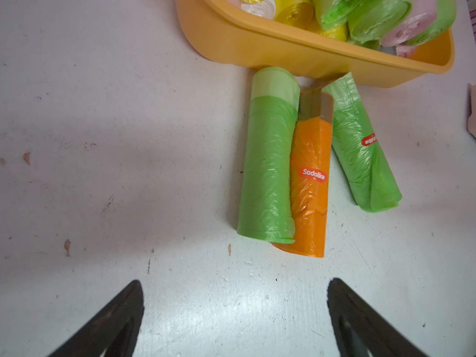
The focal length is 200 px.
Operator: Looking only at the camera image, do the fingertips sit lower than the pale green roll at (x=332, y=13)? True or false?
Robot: True.
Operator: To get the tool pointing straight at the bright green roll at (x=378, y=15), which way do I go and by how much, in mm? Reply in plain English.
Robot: The gripper is lined up with the bright green roll at (x=378, y=15) once it moves 136mm to the right and 130mm up.
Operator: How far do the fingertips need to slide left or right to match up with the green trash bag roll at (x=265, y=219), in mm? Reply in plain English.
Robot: Centering the tool tip on the green trash bag roll at (x=265, y=219) calls for a sideways translation of 26mm to the right.
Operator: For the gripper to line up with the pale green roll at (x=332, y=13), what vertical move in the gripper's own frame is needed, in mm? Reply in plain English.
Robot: From the hand camera's perspective, the pale green roll at (x=332, y=13) is offset from the gripper centerline by 131mm up.
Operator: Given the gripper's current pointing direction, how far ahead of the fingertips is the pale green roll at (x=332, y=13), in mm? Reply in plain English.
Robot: The approach depth from the fingertips to the pale green roll at (x=332, y=13) is about 170mm.
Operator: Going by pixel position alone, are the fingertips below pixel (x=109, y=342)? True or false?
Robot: False.
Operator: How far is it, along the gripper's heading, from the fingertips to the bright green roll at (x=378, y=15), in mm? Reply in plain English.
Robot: The bright green roll at (x=378, y=15) lies ahead of the gripper tips, along the gripper axis, by 171mm.
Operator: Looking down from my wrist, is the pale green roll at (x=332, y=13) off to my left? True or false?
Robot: false
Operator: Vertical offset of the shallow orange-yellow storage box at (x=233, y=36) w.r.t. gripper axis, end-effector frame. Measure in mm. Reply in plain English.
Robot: For the arm to point straight at the shallow orange-yellow storage box, its up/down shift in the gripper's own frame is 108mm up.
